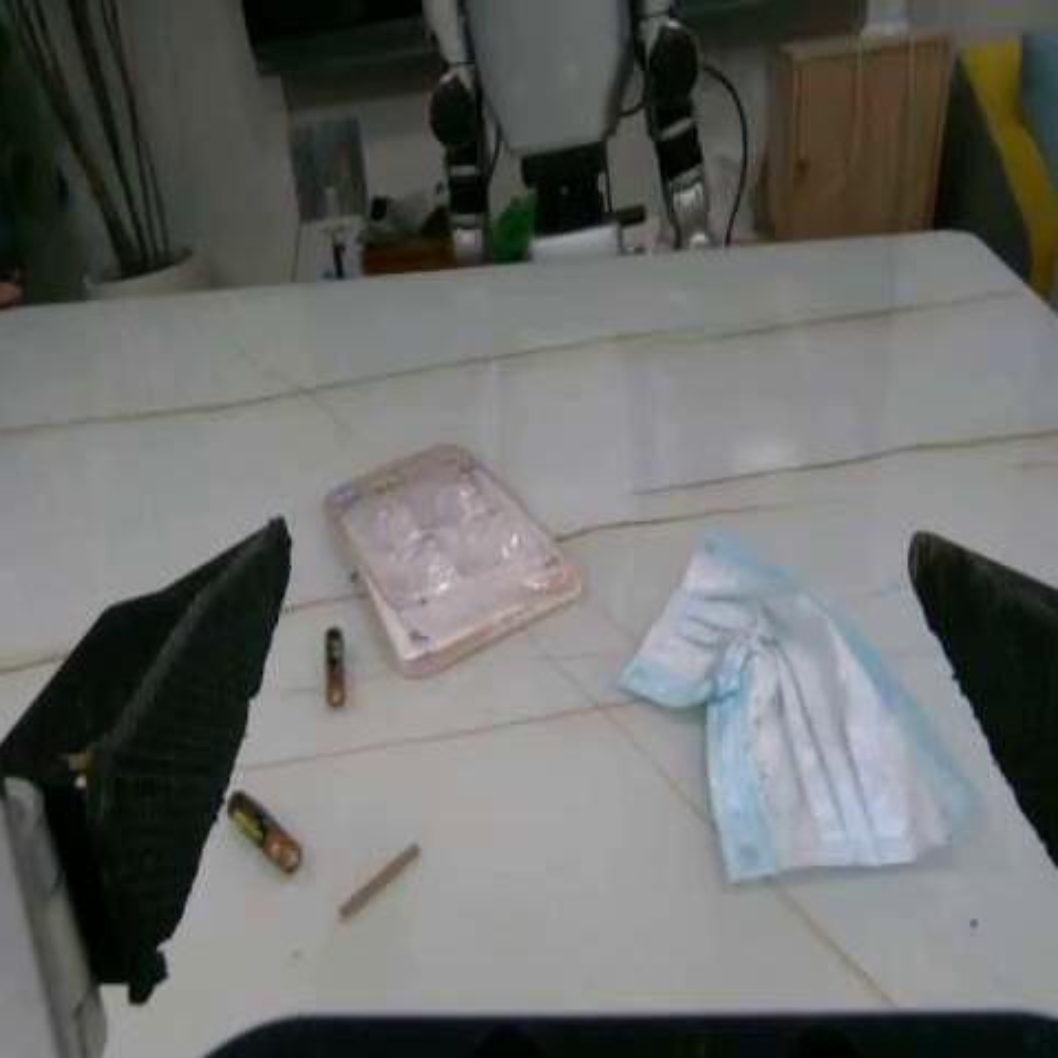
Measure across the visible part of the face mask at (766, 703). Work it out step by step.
Actual span ≈ 15.2 cm
Opposite edges: (684, 575), (870, 865)
Span in the image = √((870 − 684)² + (865 − 575)²) = 345 px
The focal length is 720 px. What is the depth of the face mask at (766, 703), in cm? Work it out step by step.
Depth = focal length × actual span ÷ span in the image = 720 × 15.2 ÷ 345 = 31.7 cm
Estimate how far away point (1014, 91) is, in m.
1.828
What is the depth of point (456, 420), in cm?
57.5
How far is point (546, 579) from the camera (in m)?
0.394
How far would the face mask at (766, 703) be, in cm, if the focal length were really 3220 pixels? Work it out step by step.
Depth = focal length × actual span ÷ span in the image = 3220 × 15.2 ÷ 345 = 141.9 cm
